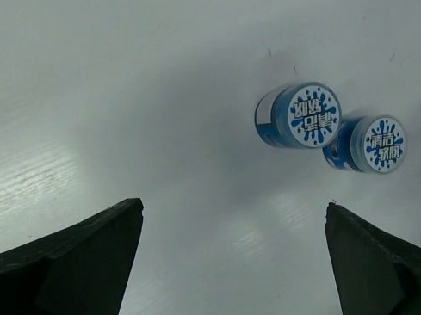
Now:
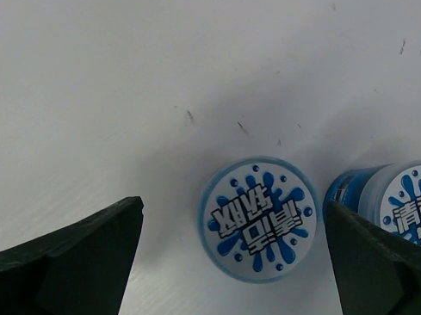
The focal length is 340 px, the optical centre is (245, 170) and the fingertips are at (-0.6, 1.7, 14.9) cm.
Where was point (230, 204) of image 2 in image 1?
[303, 102]
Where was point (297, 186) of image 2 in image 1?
[334, 106]
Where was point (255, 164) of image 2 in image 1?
[319, 87]
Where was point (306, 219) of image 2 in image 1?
[333, 123]
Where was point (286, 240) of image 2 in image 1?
[321, 130]
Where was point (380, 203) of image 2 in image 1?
[367, 130]
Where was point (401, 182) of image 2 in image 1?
[379, 123]
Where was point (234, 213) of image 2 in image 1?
[303, 108]
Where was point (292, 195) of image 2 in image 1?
[330, 109]
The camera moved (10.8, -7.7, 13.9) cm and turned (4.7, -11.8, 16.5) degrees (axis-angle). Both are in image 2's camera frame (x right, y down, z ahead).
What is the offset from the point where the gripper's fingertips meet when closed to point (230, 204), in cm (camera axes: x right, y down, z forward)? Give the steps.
Same point in image 1: (303, 102)
Lens distortion: small
Corrected for the turn = (303, 102) rotated by (-4.7, 11.8, -16.5) degrees = (357, 103)
Parallax in x = 357 - 230 = 127 px
Pixels from centre = 357 - 245 = 112 px
Depth = (focal length * move right - pixels from centre * move ahead) / parallax = (340 * 10.8 - 112 * 13.9) / 127 = (3672 - 1556.8) / 127 = 2115.2 / 127 = 16.7 cm
Right of the camera = (x - centre x) * depth / focal length = (230 - 245) * 16.7 / 340 = -0.7 cm
Down from the camera = (y - centre y) * depth / focal length = (204 - 170) * 16.7 / 340 = 1.7 cm
Offset = (right, down, depth) - fingertips = (-0.7, 1.7, 16.7) - (-0.6, 1.7, 14.9) = (-0.1, 0.0, 1.8) cm
If I closed now, would that point be between the fingertips? maybe
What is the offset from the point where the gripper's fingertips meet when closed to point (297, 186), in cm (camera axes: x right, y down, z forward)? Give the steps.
Same point in image 1: (334, 106)
Lens distortion: small
Corrected for the turn = (334, 106) rotated by (-4.7, 11.8, -16.5) degrees = (391, 96)
Parallax in x = 391 - 297 = 94 px
Pixels from centre = 391 - 245 = 146 px
Depth = (focal length * move right - pixels from centre * move ahead) / parallax = (340 * 10.8 - 146 * 13.9) / 94 = (3672 - 2029.4) / 94 = 1642.6 / 94 = 17.5 cm
Right of the camera = (x - centre x) * depth / focal length = (297 - 245) * 17.5 / 340 = 2.7 cm
Down from the camera = (y - centre y) * depth / focal length = (186 - 170) * 17.5 / 340 = 0.8 cm
Offset = (right, down, depth) - fingertips = (2.7, 0.8, 17.5) - (-0.6, 1.7, 14.9) = (3.3, -0.9, 2.6) cm
If I closed now, would that point be between the fingertips? no
